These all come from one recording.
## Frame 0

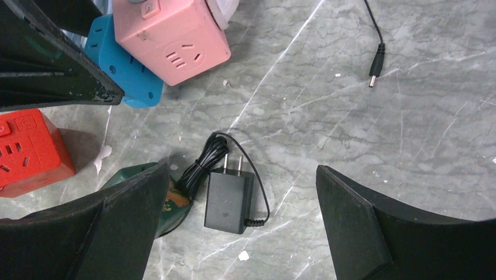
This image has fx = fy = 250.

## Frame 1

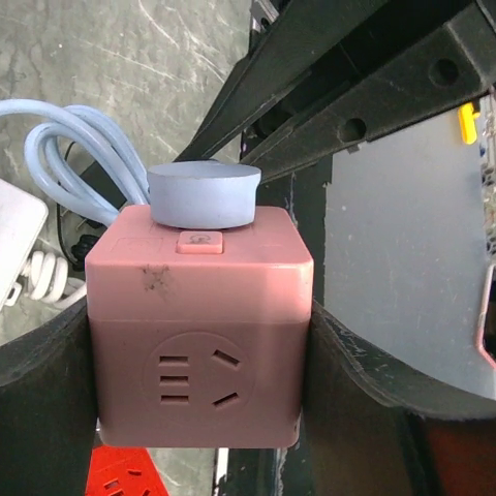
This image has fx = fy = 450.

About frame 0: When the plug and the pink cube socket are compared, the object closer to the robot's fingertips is the plug.
